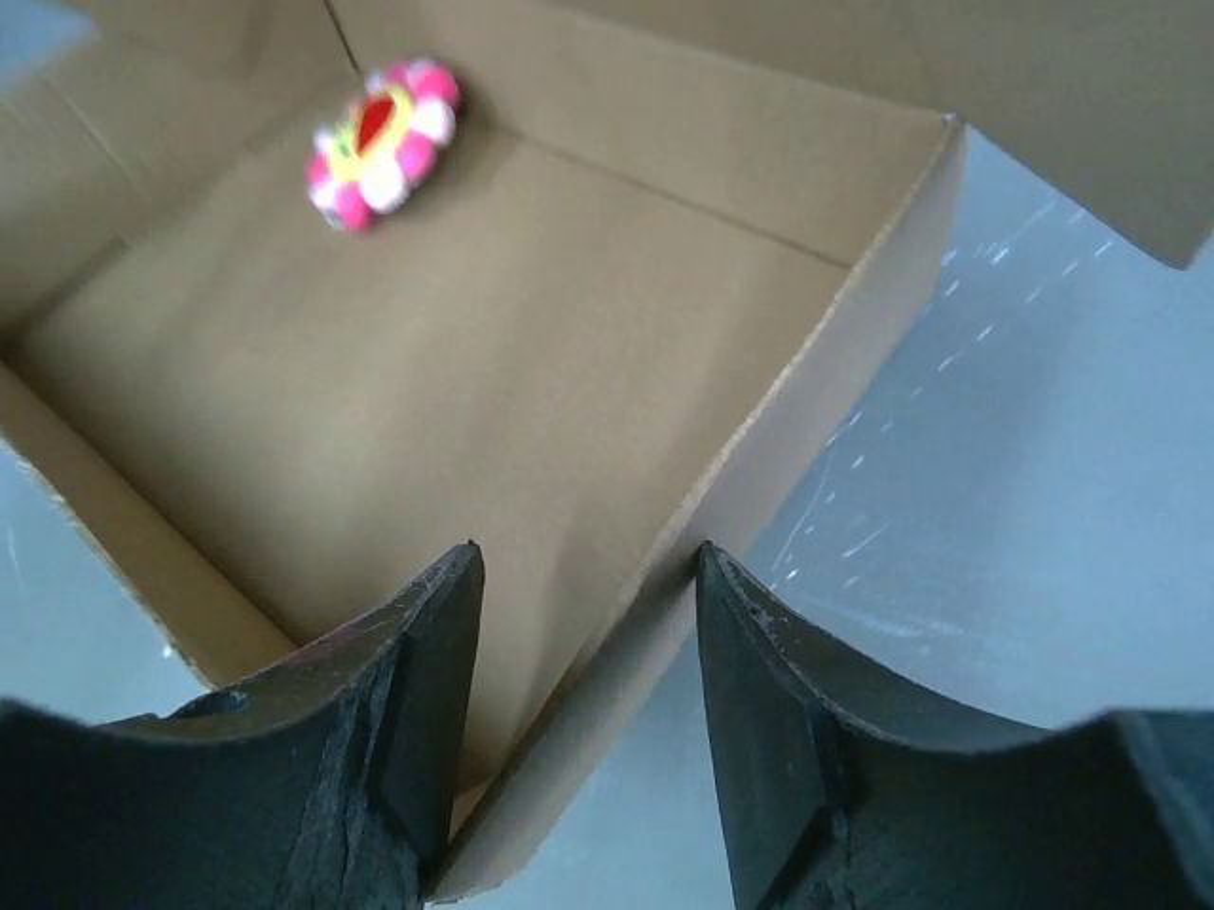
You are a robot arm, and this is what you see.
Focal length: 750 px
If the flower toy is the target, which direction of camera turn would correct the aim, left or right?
Left
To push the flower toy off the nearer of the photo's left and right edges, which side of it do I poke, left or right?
Right
